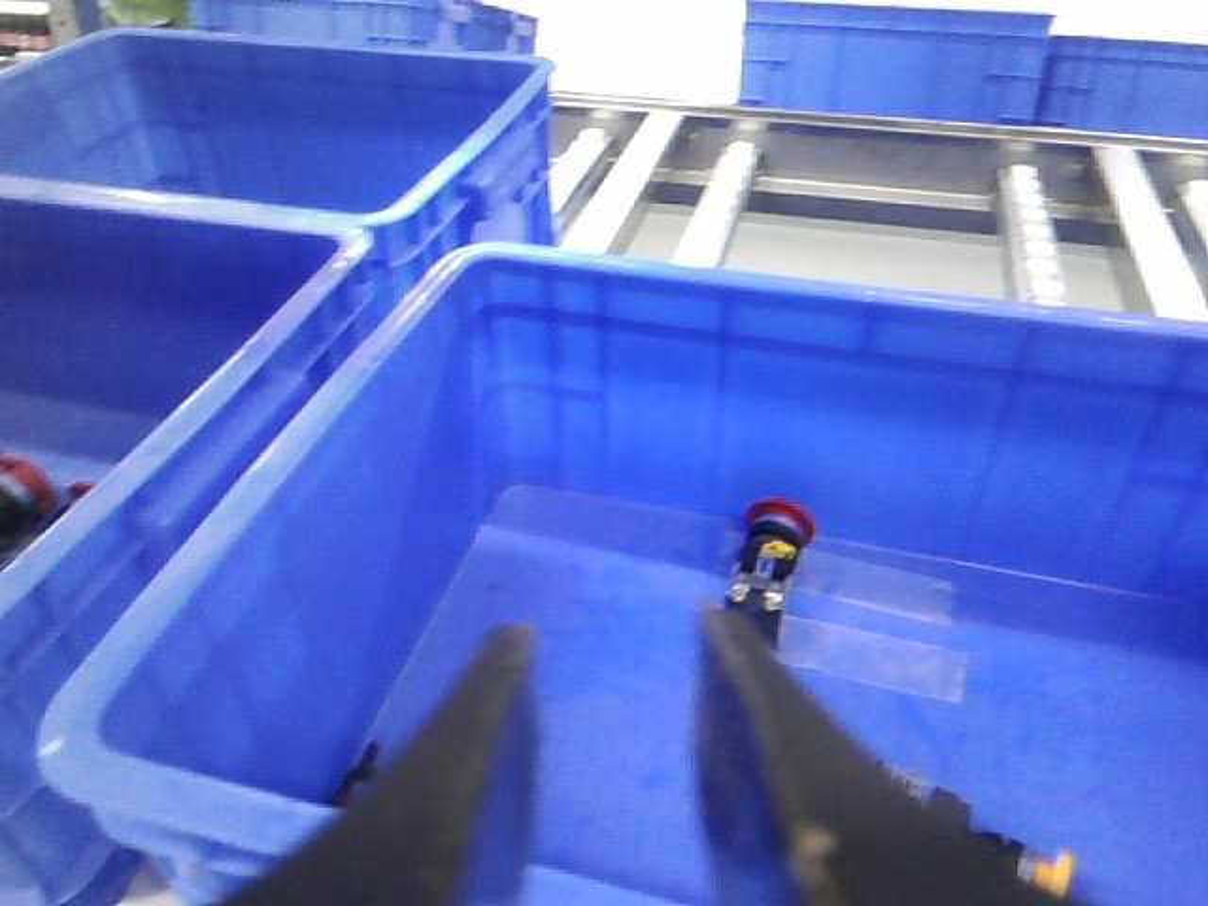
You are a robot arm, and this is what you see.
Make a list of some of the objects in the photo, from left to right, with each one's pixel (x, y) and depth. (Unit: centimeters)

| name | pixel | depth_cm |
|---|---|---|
| blue plastic bin | [151, 352] | 59.5 |
| blue plastic bin | [433, 153] | 81.7 |
| red black part | [780, 510] | 50.6 |
| blue plastic bin | [952, 65] | 132.7 |
| blue plastic bin | [1003, 593] | 50.0 |
| blue plastic bin | [1093, 83] | 155.1 |

